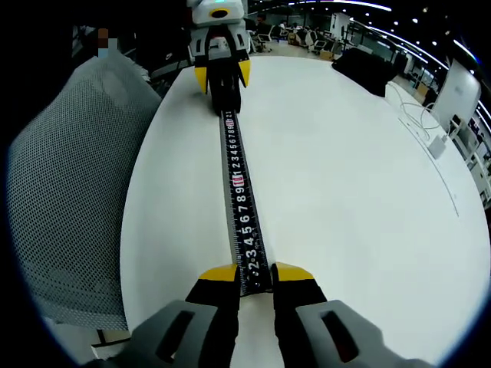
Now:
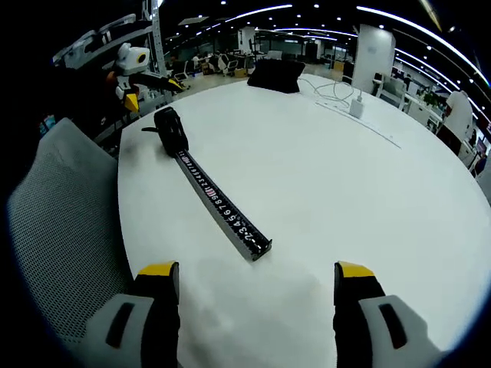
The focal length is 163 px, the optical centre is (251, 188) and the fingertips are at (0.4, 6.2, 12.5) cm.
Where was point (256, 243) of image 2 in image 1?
[256, 269]
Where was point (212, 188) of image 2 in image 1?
[242, 175]
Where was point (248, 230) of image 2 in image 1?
[254, 245]
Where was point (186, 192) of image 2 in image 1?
[213, 164]
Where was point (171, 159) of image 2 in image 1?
[215, 117]
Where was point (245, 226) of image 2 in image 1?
[253, 238]
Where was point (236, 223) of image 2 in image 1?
[245, 229]
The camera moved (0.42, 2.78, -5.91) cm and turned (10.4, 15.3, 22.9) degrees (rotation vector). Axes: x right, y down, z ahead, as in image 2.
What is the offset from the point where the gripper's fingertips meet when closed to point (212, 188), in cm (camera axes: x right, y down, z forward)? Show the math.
In image 1: (242, 175)
Lens distortion: small
Corrected for the turn = (242, 175) rotated by (-10.4, -15.3, -22.9) degrees = (199, 218)
Disparity in y = 218 − 188 = 30 px
Pixels from centre = 218 − 188 = 30 px
Depth = (focal length × move down − pixels from centre × move ahead) / disparity = (163 × 2.78 − 30 × (-5.91)) / 30 = (453.14 − (-177.3)) / 30 = 630.44 / 30 = 21.0 cm
Right of the camera ≈ -5.2 cm
Down from the camera ≈ 0.1 cm
From the fingertips = (right, down, depth) − fingertips = (-5.2, 0.1, 21.0) − (0.4, 6.2, 12.5) = (-5.6, -6.1, 8.5) cm
Would closing now pinch that exact spot? no
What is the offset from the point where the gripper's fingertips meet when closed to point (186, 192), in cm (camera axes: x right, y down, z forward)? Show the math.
In image 1: (213, 164)
Lens distortion: small
Corrected for the turn = (213, 164) rotated by (-10.4, -15.3, -22.9) degrees = (163, 220)
Disparity in y = 220 − 192 = 28 px
Pixels from centre = 220 − 188 = 32 px
Depth = (focal length × move down − pixels from centre × move ahead) / disparity = (163 × 2.78 − 32 × (-5.91)) / 28 = (453.14 − (-189.12)) / 28 = 642.26 / 28 = 22.9 cm
Right of the camera ≈ -9.8 cm
Down from the camera ≈ 0.5 cm
From the fingertips = (right, down, depth) − fingertips = (-9.8, 0.5, 22.9) − (0.4, 6.2, 12.5) = (-10.2, -5.7, 10.4) cm
Would closing now pinch that exact spot? no
